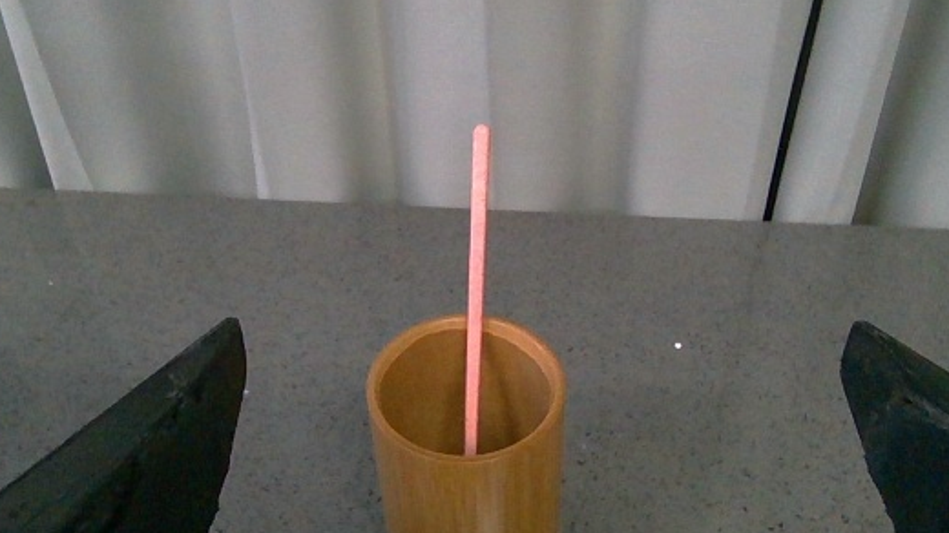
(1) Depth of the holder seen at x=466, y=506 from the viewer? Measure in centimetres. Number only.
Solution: 27.3
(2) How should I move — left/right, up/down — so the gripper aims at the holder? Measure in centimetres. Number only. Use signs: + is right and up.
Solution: (-1.0, -17.5)
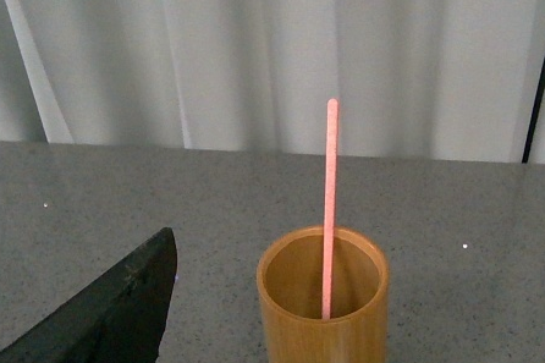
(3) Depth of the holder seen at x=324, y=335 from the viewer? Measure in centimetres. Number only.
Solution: 26.8
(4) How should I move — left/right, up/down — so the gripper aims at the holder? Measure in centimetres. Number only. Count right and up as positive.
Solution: (-1.0, -16.1)
